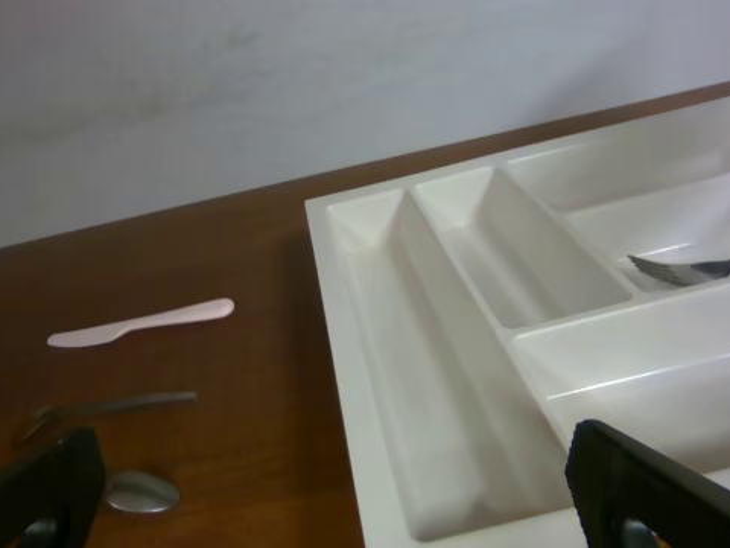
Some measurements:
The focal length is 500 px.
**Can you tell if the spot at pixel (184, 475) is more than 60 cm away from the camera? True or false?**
false

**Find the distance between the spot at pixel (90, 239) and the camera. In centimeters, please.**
57.4 cm

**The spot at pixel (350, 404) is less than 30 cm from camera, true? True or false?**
true

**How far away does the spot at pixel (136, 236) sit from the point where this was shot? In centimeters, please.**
55.6 cm

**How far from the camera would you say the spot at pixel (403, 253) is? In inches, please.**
17.0 in

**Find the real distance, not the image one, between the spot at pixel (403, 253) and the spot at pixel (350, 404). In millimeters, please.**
205 mm

